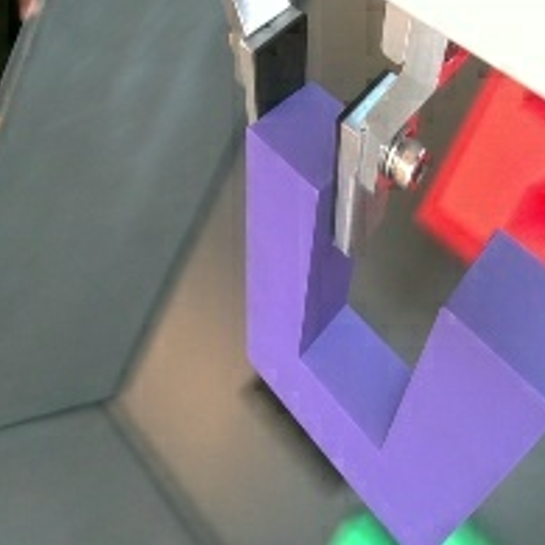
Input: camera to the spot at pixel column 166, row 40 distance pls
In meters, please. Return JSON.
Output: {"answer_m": 0.446}
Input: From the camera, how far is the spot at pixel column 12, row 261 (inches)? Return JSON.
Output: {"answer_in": 18.2}
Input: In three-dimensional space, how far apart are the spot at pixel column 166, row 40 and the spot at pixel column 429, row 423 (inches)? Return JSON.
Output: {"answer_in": 16.2}
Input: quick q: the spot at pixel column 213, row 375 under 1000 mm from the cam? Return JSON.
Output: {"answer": true}
